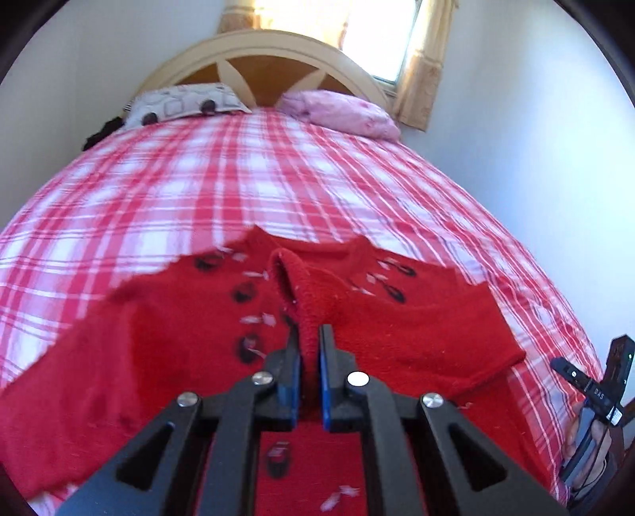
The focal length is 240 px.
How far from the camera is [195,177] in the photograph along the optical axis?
1.331ft

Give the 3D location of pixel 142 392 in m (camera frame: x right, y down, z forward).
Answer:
(-0.117, 0.084, 0.123)

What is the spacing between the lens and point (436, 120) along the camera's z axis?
145.6 cm

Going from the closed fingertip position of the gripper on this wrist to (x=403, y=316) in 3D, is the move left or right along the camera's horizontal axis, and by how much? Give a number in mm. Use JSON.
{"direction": "right", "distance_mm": 72}

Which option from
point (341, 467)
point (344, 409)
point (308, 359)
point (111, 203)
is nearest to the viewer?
point (344, 409)

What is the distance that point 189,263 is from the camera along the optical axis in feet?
0.766

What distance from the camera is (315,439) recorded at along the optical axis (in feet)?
0.482

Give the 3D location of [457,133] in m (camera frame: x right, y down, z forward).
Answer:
(1.209, -1.134, 1.493)

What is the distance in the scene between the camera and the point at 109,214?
27.9cm

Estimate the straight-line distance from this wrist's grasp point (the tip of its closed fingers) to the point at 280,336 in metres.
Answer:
0.083

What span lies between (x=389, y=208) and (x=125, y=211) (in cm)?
47.9

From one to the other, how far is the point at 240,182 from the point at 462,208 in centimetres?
63.0

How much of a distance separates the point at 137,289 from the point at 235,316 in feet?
0.349

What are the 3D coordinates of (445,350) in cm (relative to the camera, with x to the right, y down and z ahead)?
(10.4, 6.2, 16.0)

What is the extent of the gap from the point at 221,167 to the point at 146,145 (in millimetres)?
343

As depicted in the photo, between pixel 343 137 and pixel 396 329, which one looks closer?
pixel 396 329

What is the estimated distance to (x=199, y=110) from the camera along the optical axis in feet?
2.719

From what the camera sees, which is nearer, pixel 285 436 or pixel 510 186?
pixel 285 436

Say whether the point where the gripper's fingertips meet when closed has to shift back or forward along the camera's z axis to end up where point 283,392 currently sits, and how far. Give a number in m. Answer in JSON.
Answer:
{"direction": "back", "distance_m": 0.061}

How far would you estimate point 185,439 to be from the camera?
1.76 inches

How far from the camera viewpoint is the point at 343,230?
362 mm

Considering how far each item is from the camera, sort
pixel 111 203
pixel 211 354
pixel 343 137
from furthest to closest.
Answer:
pixel 343 137 → pixel 111 203 → pixel 211 354

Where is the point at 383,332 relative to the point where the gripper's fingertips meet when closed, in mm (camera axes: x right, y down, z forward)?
(51, 8, 31)

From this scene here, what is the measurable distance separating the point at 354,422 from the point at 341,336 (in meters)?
0.087

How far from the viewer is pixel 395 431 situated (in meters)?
0.051

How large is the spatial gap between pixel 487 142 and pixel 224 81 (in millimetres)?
1842

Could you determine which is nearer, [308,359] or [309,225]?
[308,359]
